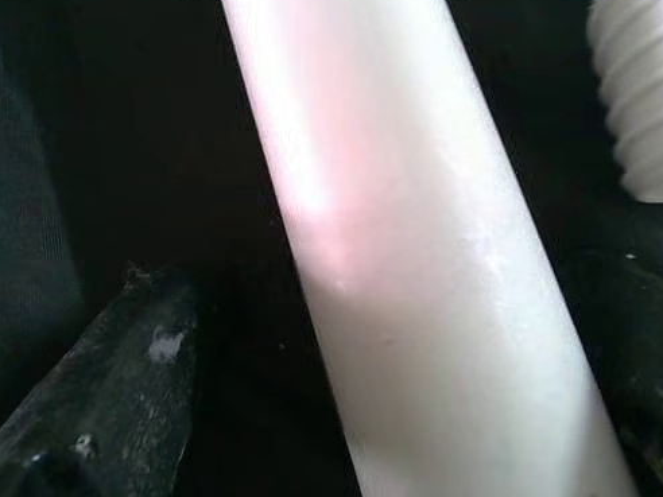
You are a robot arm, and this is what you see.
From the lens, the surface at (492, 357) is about seven centimetres away.
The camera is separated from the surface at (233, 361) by nine centimetres.
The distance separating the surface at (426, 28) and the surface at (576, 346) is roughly five centimetres.
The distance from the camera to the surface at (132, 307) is seven centimetres.
